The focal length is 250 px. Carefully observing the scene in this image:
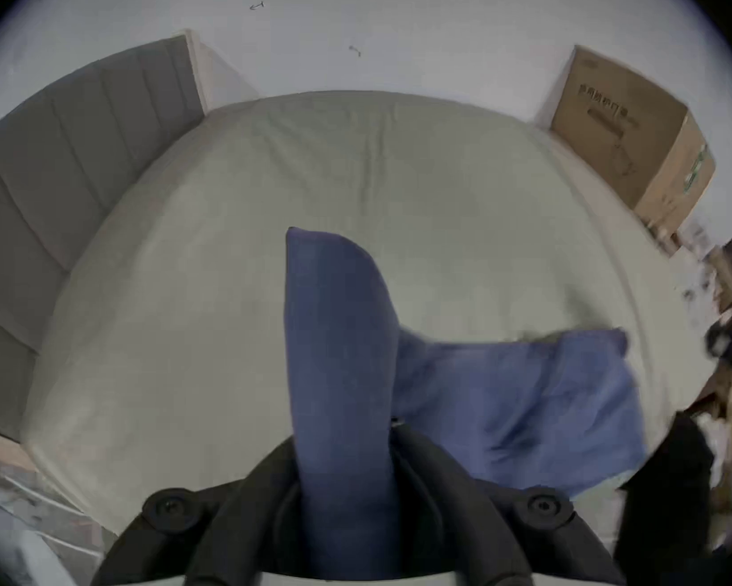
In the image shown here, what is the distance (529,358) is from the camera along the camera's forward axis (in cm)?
21.7

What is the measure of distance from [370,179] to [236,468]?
0.41 metres

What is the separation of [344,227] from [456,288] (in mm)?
153

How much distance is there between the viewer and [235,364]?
20.5 centimetres

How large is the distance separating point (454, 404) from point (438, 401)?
1.4 centimetres

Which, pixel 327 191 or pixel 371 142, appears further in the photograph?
pixel 371 142

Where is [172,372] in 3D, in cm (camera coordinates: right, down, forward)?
(-18.9, 7.7, 19.2)

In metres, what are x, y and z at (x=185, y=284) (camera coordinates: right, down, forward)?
(-0.211, -0.012, 0.248)

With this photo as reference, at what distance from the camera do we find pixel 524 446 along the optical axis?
0.544 ft

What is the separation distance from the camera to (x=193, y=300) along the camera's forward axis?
0.24m

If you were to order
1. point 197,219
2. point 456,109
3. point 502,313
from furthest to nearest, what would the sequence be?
1. point 456,109
2. point 197,219
3. point 502,313

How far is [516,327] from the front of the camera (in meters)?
0.25

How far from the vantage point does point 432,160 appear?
1.408 ft

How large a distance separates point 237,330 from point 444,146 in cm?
52.9

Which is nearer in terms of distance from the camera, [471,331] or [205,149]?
[471,331]

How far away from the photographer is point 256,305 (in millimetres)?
241

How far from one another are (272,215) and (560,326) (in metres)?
0.40

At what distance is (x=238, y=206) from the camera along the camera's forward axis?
0.33m

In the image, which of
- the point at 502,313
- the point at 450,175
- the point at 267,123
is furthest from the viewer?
the point at 267,123

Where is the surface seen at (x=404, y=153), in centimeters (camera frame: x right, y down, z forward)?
(7.5, -26.9, 43.8)

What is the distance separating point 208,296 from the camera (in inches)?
9.53

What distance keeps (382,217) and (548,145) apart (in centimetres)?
83.6

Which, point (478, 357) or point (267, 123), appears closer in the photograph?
point (478, 357)
